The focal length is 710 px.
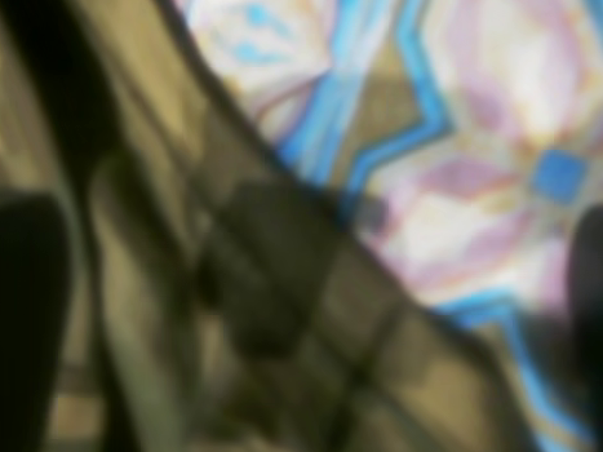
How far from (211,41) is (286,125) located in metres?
0.023

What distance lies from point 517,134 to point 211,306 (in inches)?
2.57

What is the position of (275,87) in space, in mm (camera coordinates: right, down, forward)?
(-5, -25, 131)

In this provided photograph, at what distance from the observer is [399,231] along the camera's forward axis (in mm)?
122

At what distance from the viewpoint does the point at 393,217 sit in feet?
0.400

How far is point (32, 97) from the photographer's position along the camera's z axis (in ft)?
0.407

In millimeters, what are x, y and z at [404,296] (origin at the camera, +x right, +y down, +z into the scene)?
(18, 12, 121)

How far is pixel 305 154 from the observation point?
12.9cm

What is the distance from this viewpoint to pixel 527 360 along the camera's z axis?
0.113 metres

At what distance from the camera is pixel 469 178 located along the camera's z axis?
0.116 meters

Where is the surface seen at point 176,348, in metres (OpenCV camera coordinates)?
(-0.025, 0.025, 0.141)

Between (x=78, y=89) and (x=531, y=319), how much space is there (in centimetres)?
8.5

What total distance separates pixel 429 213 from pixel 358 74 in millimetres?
27

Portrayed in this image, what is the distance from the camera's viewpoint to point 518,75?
11.2 cm

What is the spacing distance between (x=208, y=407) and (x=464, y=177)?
66 millimetres

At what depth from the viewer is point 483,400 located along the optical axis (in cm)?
11.6

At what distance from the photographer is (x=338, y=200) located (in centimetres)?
12.6
